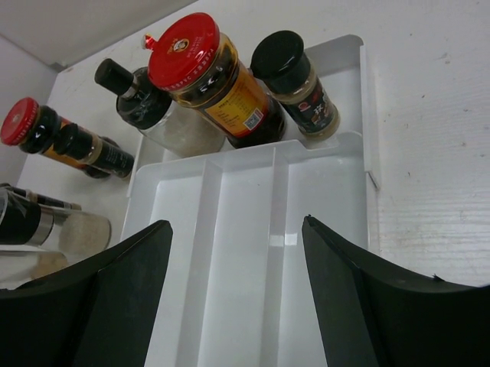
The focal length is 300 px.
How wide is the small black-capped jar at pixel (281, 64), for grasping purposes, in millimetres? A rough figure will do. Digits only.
36
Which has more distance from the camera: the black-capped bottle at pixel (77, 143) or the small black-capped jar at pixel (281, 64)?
black-capped bottle
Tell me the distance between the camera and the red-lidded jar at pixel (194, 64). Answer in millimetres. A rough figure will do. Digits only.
210
